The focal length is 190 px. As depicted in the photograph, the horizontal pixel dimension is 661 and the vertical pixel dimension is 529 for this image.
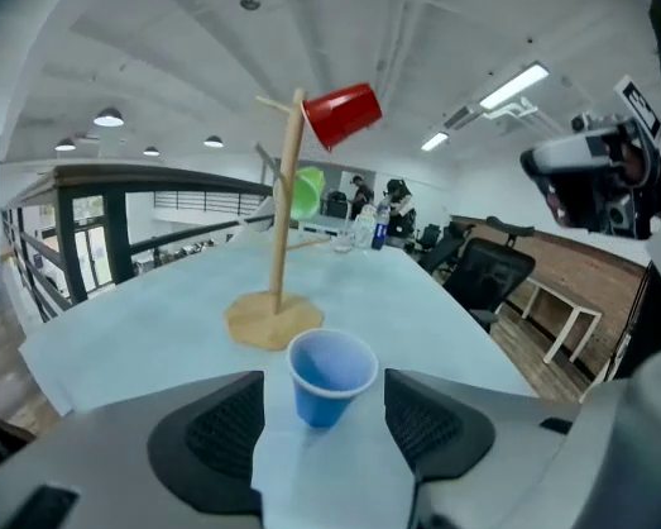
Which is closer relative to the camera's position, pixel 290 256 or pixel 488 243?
pixel 290 256

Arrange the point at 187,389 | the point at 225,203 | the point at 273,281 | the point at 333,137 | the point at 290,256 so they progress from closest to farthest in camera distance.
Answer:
the point at 187,389 → the point at 333,137 → the point at 273,281 → the point at 290,256 → the point at 225,203

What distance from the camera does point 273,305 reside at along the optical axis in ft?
0.96

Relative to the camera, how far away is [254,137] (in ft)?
16.16

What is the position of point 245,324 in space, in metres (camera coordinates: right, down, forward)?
(-0.126, 0.088, 0.263)

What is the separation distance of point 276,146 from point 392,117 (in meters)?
3.29

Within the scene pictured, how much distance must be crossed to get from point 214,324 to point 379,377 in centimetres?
25.2

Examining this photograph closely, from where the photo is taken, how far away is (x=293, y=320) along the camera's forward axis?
29.5 centimetres

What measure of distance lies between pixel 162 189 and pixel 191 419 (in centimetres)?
73.7

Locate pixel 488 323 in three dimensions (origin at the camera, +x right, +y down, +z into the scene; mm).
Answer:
(751, 268, 737)

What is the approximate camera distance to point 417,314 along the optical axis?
407 mm

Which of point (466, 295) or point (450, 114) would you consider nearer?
point (466, 295)

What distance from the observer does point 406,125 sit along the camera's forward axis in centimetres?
445.5

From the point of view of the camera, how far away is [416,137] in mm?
4824

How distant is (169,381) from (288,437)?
0.468 feet

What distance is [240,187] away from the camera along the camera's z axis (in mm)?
951

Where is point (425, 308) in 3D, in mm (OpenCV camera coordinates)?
(236, 106, 442)

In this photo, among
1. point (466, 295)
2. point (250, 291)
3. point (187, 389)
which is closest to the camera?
point (187, 389)

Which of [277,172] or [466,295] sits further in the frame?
[466,295]

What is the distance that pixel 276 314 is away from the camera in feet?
0.98

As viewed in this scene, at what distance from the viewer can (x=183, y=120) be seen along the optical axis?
417.4cm

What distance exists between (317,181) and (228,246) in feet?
1.68

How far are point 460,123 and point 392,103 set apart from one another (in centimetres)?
177.4
